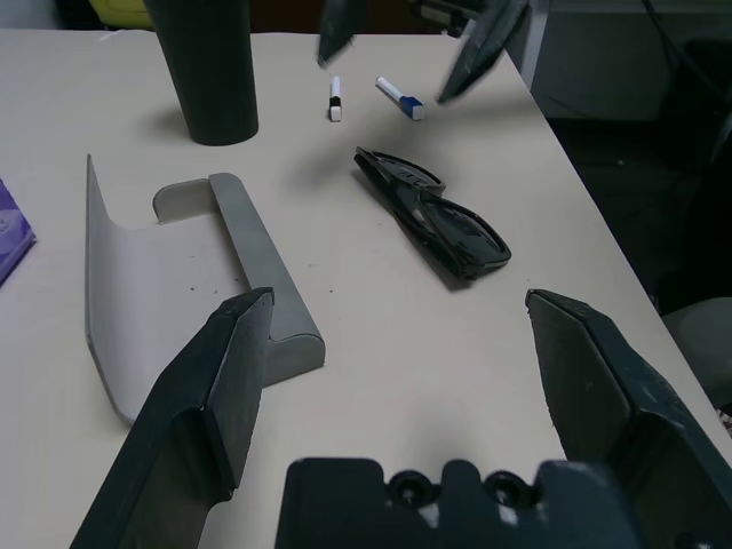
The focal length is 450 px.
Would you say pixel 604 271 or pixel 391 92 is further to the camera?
pixel 391 92

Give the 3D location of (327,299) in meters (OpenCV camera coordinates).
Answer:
(-0.020, 0.013, 0.233)

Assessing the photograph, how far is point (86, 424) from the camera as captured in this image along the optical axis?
0.18 meters

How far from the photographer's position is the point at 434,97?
0.46 metres

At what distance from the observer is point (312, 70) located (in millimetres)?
531

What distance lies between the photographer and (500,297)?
0.23 metres

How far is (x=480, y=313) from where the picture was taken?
0.732 ft

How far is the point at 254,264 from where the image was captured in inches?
8.48

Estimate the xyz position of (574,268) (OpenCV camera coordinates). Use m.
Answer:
(0.115, -0.003, 0.248)

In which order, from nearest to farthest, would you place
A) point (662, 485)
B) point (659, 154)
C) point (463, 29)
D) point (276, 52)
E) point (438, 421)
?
point (662, 485) → point (438, 421) → point (463, 29) → point (276, 52) → point (659, 154)

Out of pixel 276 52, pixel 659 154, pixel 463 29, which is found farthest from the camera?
pixel 659 154

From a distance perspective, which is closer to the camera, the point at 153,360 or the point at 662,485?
the point at 662,485

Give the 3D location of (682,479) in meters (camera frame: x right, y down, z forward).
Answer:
(0.049, 0.032, 0.069)

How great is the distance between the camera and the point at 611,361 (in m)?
0.09

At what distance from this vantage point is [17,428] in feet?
0.58

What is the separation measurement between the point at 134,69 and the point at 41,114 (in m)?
0.15

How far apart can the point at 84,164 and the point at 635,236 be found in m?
1.58

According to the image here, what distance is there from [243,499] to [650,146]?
2.32m

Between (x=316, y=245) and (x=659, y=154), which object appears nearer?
(x=316, y=245)

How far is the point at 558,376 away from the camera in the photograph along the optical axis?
103mm

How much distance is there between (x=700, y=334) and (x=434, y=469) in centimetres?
33.9

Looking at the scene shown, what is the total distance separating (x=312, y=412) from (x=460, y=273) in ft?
0.35

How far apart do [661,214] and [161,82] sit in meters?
1.67
